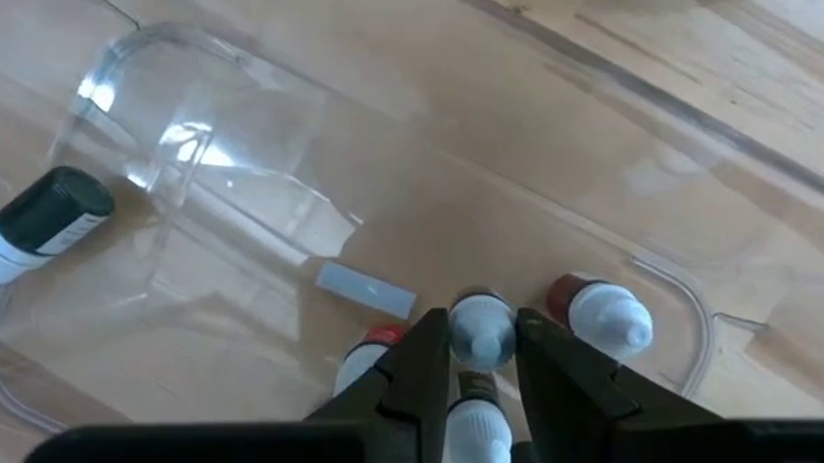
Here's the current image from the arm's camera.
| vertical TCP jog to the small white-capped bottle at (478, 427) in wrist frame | 2.7 centimetres down |
